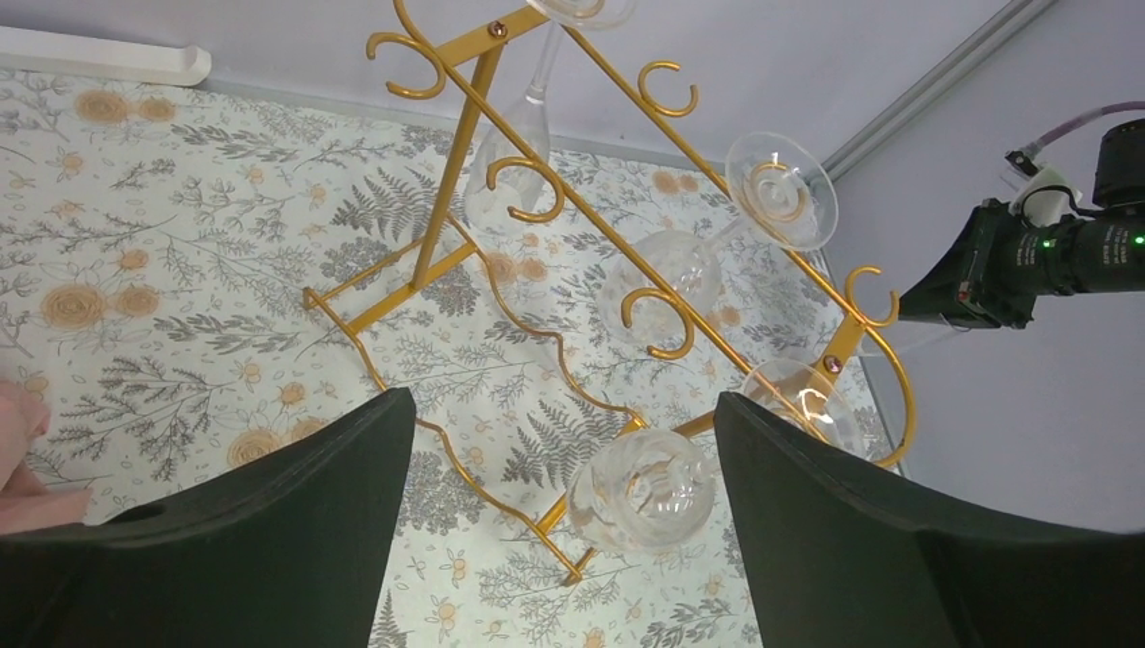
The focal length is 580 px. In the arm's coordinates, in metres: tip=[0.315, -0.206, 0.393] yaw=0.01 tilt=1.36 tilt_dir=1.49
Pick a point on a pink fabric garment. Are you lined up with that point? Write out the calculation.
Pink fabric garment: pixel (34, 509)
Where the gripper would land if it went straight down: (384, 554)
Gap right in the picture ≈ -0.225 m
Gap up in the picture ≈ 0.014 m
Picture right, in the arm's axes = (cos(yaw), sin(yaw)) = (cos(0.01), sin(0.01)) = (1.000, 0.010)
Picture up, in the arm's axes = (-sin(yaw), cos(yaw)) = (-0.010, 1.000)
Move = gap right × picture right + gap up × picture up = -0.225 × (1.000, 0.010) + 0.014 × (-0.010, 1.000) = (-0.225, 0.012) m
New position = tip + move = (0.315, -0.206) + (-0.225, 0.012) = (0.090, -0.194) m
Length of the move = √((-0.225)² + 0.012²) = 0.225 m
Lined up (within 0.02 m)? 0.225 ≥ 0.02, so no
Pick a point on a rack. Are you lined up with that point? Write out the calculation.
Rack: pixel (482, 43)
Where the gripper would land if it went straight down: (384, 554)
Gap right in the picture ≈ -0.023 m (measured parallel to the ground, though from here the point appears right of the landing spot)
Gap up in the picture ≈ 0.195 m
Picture right, in the arm's axes = (cos(yaw), sin(yaw)) = (cos(0.01), sin(0.01)) = (1.000, 0.010)
Picture up, in the arm's axes = (-sin(yaw), cos(yaw)) = (-0.010, 1.000)
Move = gap right × picture right + gap up × picture up = -0.023 × (1.000, 0.010) + 0.195 × (-0.010, 1.000) = (-0.025, 0.195) m
New position = tip + move = (0.315, -0.206) + (-0.025, 0.195) = (0.290, -0.011) m
Length of the move = √((-0.025)² + 0.195²) = 0.197 m
Lined up (within 0.02 m)? 0.197 ≥ 0.02, so no
